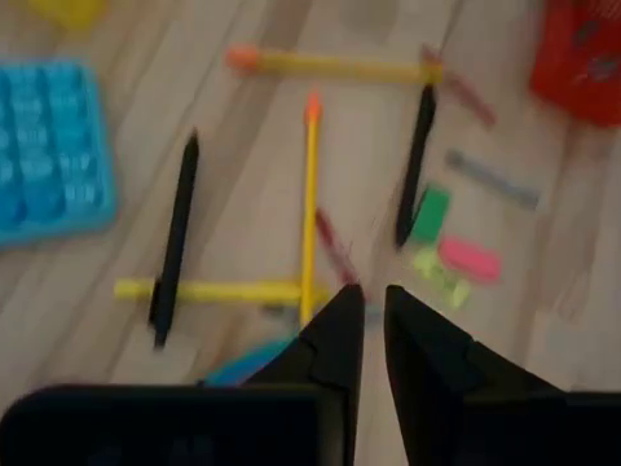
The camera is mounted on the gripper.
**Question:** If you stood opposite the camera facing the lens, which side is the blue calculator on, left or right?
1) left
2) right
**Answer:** 2

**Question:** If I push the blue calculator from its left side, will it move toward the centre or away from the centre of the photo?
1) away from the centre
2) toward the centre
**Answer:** 2

